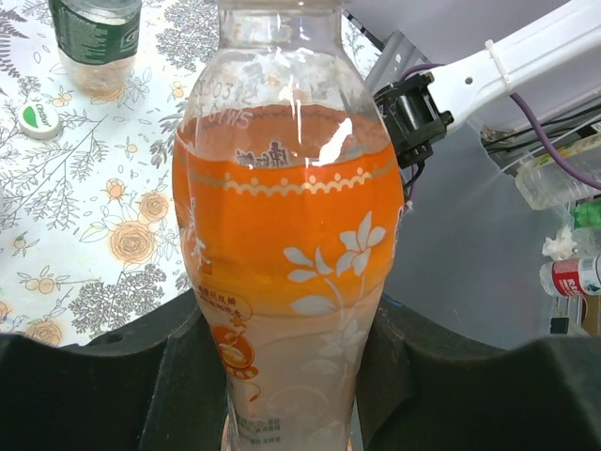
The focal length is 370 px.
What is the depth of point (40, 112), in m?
0.33
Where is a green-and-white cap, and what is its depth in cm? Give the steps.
Location: (38, 117)
Edges: (39, 102), (39, 139)
Span in the image = 139 - 102 = 37 px
Real span ≈ 3.3 cm
Depth = focal length · real span / span in the image = 370 · 3.3 / 37 = 33.0 cm
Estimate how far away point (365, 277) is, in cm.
7.6
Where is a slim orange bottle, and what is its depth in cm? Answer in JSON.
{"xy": [288, 192], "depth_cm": 6.7}
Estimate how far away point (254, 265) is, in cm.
7.0
